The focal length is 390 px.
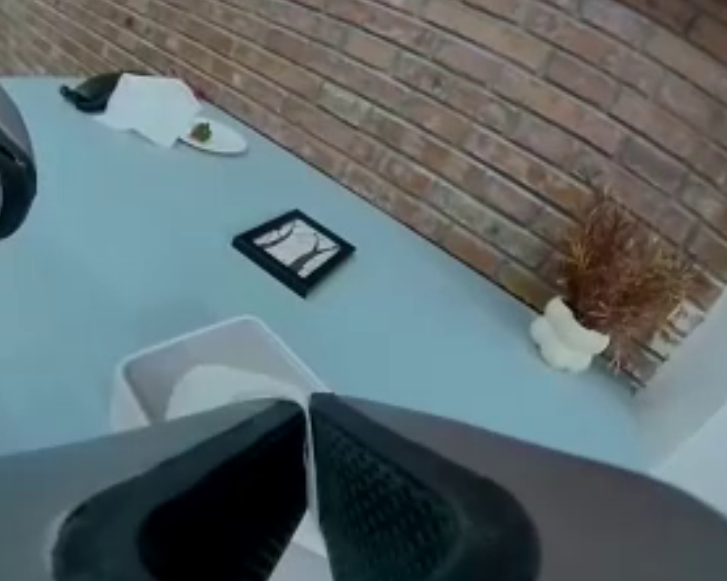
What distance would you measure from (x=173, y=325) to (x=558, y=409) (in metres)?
0.495

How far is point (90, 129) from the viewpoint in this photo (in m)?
0.497

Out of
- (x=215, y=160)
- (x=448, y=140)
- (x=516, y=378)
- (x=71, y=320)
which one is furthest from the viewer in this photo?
(x=448, y=140)

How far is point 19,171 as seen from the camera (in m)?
0.069

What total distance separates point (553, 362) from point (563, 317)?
0.071 meters

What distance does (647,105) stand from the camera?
538 millimetres

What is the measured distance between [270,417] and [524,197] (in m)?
0.672

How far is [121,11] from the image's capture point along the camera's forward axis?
2.742 feet

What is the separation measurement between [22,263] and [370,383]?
0.358 meters

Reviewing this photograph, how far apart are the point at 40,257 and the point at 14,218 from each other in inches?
12.73

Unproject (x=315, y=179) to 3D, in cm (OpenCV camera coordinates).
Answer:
(-9.4, -21.8, 75.2)

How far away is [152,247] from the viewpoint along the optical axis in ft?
1.300

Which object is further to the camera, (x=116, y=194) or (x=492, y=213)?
(x=492, y=213)

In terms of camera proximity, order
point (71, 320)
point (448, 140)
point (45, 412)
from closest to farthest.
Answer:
point (45, 412) < point (71, 320) < point (448, 140)

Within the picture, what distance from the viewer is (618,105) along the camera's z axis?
1.825ft

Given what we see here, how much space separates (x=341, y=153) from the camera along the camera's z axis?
76.8cm

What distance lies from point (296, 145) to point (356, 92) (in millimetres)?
177

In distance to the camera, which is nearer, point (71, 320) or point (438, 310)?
point (71, 320)

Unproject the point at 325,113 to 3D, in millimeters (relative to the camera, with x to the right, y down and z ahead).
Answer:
(-73, -358, 747)

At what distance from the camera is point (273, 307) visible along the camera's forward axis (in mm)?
424

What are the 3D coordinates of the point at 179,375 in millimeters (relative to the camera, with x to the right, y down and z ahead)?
(-119, 60, 247)

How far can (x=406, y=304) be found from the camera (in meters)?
0.553

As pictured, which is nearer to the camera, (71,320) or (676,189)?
(71,320)
